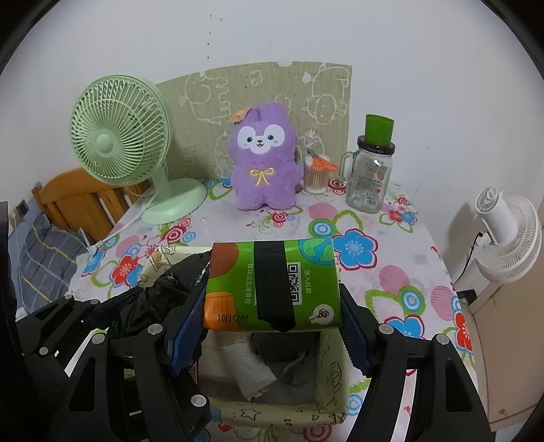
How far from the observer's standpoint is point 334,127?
0.411 m

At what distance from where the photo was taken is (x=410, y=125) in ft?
1.206

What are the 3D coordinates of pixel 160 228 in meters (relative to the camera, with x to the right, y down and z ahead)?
(-0.229, -0.009, 0.396)

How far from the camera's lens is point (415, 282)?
258 millimetres

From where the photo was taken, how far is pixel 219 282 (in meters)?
0.107

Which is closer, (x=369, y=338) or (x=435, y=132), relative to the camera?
(x=369, y=338)

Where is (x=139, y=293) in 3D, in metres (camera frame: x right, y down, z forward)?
(-0.101, 0.047, 0.134)

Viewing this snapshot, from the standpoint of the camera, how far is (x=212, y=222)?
0.397 metres

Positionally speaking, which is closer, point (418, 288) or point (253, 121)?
point (418, 288)

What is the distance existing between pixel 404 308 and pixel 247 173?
344mm

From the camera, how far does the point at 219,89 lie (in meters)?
0.375

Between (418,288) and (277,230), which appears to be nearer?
(418,288)

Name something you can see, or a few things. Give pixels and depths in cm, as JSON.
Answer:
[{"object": "purple plush", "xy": [264, 159], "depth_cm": 36.4}, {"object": "storage box", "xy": [332, 371], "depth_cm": 12.4}, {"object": "green tissue pack", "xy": [272, 282], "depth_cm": 10.5}]

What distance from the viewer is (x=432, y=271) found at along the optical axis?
0.267 m

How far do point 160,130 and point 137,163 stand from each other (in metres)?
0.068

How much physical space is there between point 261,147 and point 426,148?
42.0 cm

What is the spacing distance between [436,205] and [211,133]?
2.209ft

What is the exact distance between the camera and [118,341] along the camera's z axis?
0.064m
